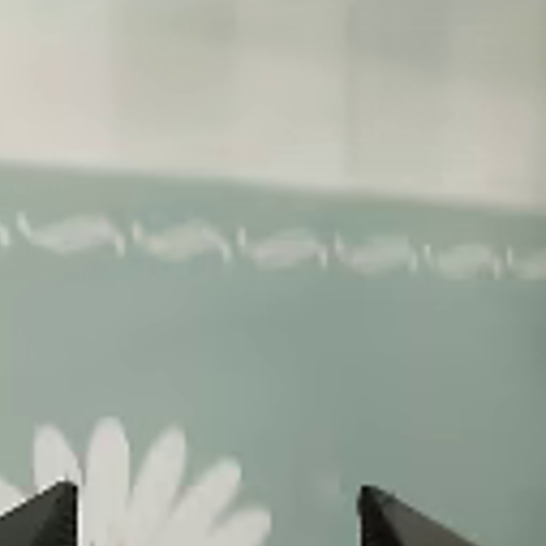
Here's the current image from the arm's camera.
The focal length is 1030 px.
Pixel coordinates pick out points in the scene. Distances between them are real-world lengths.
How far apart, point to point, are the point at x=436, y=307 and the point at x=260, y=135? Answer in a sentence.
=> It's about 8.7 cm.
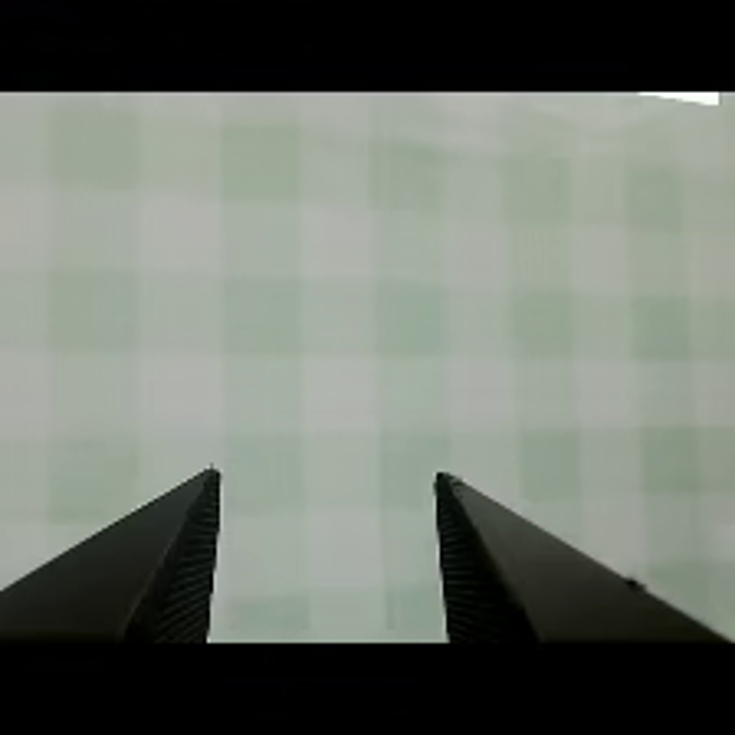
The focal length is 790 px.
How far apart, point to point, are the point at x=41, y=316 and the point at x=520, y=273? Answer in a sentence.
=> It's about 24.2 cm.
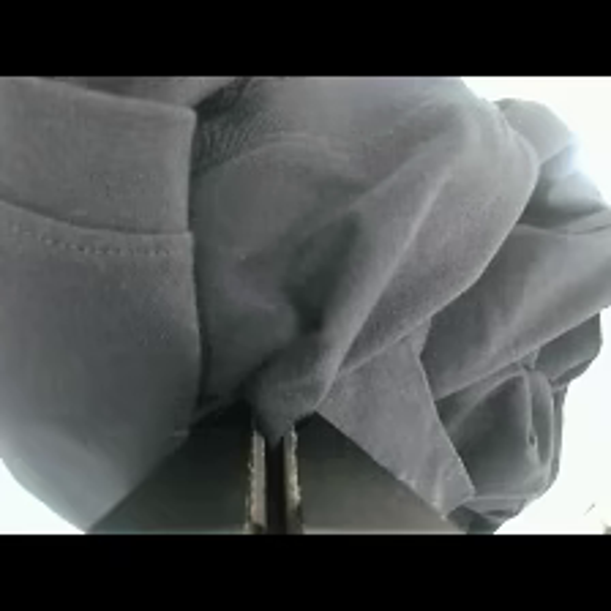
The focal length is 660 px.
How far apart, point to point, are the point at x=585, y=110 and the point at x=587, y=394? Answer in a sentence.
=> It's about 21.1 cm.
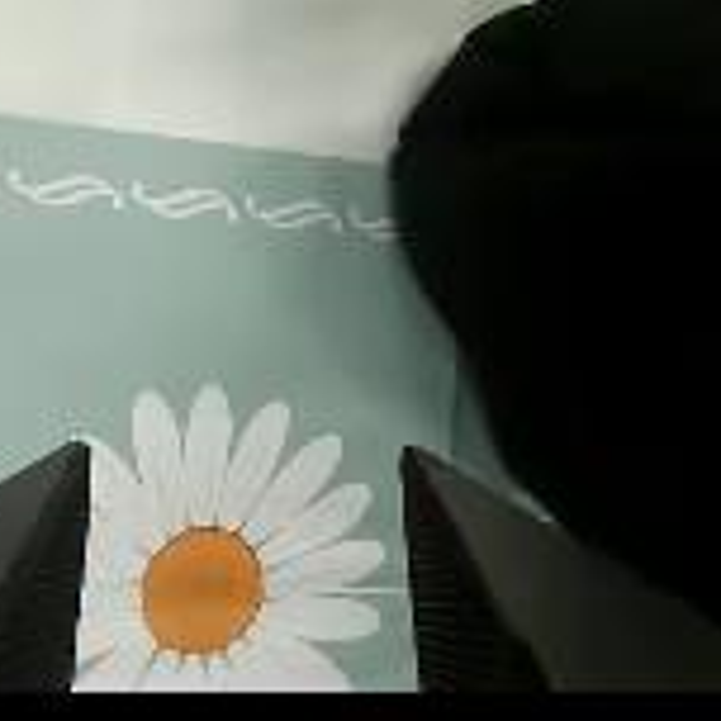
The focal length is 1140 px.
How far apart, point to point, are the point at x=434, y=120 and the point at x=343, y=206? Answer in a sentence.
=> It's about 3.7 cm.
